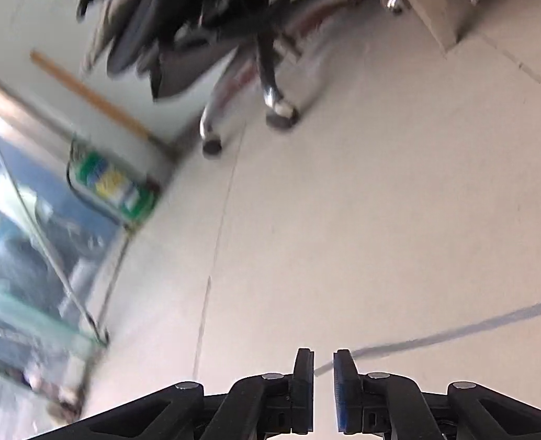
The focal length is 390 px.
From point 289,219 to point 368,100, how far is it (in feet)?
0.831

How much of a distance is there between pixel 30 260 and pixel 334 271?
1.513 m

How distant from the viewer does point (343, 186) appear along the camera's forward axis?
563 mm

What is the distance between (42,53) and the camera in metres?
1.366

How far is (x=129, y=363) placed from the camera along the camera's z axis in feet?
2.861

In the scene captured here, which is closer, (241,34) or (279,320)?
(279,320)

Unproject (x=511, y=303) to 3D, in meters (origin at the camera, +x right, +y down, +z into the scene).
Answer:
(0.196, 0.065, 0.274)

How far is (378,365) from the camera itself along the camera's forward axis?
34.7cm

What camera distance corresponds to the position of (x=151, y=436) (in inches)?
2.71

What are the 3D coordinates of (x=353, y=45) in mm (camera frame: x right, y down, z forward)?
(185, -419, 861)

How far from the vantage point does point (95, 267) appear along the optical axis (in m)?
1.675

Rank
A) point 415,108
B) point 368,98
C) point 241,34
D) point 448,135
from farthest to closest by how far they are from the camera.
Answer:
point 241,34 → point 368,98 → point 415,108 → point 448,135

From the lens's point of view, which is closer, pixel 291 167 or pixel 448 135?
pixel 448 135

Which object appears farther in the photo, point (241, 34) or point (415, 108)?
point (241, 34)

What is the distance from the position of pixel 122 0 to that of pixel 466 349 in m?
0.831

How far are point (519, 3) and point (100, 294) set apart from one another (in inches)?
64.35

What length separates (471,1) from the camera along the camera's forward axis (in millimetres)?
588

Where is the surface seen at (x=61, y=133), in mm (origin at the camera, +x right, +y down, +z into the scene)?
(-876, -377, 1453)

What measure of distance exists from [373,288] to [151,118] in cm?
141.1

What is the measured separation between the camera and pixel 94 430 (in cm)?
7.2

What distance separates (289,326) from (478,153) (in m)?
0.311

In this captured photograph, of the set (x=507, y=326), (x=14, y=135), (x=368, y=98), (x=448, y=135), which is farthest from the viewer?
(x=14, y=135)

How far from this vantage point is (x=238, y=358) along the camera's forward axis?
0.531 meters
